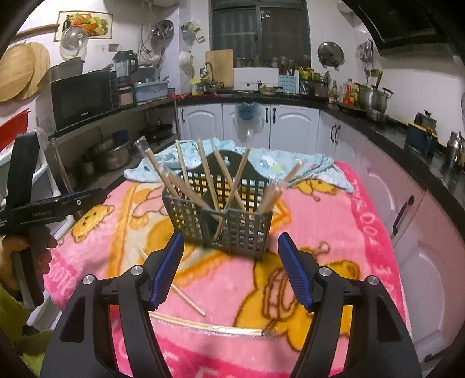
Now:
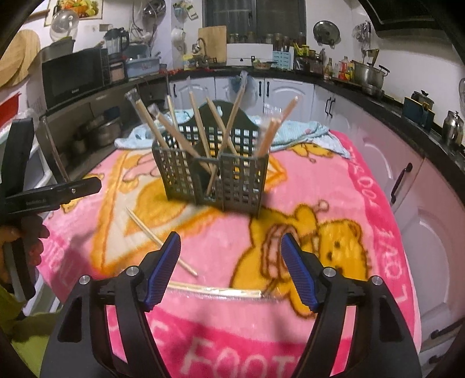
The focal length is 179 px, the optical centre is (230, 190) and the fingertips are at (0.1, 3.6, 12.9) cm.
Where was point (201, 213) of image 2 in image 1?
[208, 256]
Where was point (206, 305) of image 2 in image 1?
[213, 340]
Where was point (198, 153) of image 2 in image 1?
[206, 203]
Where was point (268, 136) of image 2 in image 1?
[273, 199]
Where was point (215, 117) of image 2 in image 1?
[223, 170]
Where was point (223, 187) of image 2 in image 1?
[229, 235]
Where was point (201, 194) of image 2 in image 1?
[209, 239]
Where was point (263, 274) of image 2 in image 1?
[264, 315]
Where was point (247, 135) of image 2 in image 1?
[253, 185]
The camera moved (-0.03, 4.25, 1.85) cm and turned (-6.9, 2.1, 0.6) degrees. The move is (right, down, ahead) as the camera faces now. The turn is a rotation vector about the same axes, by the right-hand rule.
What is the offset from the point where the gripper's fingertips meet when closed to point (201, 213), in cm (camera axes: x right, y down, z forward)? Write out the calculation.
Same point in image 1: (208, 256)
Lens distortion: too large to triangulate
Depth by eye ≈ 29.2 cm
Right of the camera ≈ -4.9 cm
Down from the camera ≈ 3.8 cm
From the fingertips = (right, down, depth) - fingertips = (-4.9, 3.8, 29.2) - (0.1, 3.6, 12.9) = (-5.0, 0.2, 16.3) cm
Is that point where the fingertips would close? no
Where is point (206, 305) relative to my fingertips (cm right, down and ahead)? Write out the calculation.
Same point in image 1: (213, 340)
Lens distortion: too large to triangulate
Depth by eye ≈ 17.8 cm
Right of the camera ≈ -2.8 cm
Down from the camera ≈ 13.5 cm
From the fingertips = (right, down, depth) - fingertips = (-2.8, 13.5, 17.8) - (0.1, 3.6, 12.9) = (-2.9, 9.9, 4.9) cm
Is that point where the fingertips would close? no
